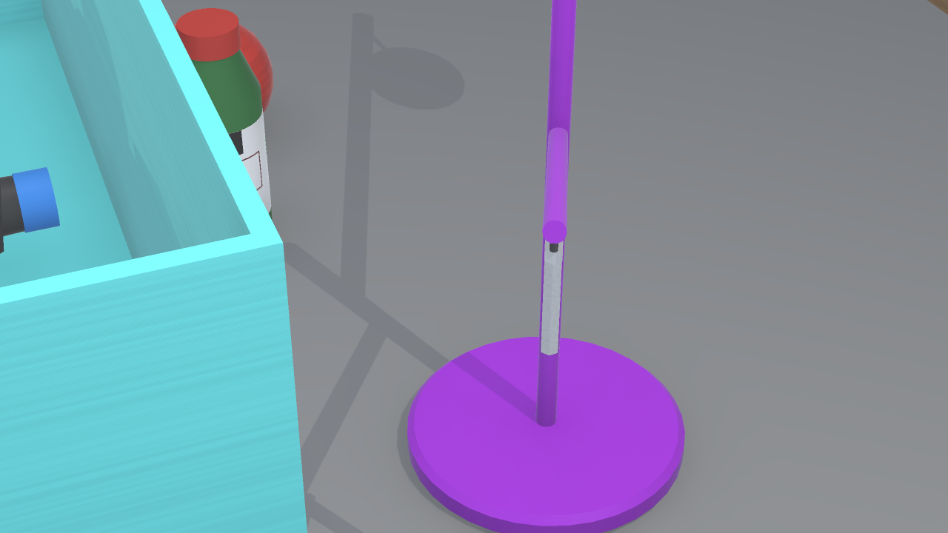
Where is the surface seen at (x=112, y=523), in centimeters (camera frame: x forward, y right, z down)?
(48.2, -11.1, 7.9)

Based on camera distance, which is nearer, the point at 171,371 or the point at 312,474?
the point at 171,371

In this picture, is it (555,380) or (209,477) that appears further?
(555,380)

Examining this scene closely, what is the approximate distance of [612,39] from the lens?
1002 millimetres

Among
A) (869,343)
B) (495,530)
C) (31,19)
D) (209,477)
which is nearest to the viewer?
(209,477)

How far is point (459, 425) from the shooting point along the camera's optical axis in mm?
688

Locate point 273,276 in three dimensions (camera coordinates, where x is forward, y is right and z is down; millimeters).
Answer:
(451, -58, 3)

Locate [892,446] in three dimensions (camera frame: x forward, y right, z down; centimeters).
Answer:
(69.9, 18.7, 8.1)

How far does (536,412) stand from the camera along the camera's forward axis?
68.7 cm

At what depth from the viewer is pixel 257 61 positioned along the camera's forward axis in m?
0.872

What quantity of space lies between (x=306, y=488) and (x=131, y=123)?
175 millimetres

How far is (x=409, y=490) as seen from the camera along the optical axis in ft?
2.215

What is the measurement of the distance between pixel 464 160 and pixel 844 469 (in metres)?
0.301

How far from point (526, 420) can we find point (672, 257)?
163 millimetres

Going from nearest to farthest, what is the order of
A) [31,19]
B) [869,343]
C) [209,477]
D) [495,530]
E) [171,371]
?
[171,371]
[209,477]
[495,530]
[869,343]
[31,19]

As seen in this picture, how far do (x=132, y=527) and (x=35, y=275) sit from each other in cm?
33.7

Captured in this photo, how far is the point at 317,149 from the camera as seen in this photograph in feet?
2.936

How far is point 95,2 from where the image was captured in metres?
0.702

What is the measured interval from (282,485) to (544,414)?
0.205 metres

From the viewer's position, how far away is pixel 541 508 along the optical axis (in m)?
0.647

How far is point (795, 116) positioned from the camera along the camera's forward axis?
36.47 inches

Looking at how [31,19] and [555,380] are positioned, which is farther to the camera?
[31,19]

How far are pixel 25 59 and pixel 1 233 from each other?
0.356m
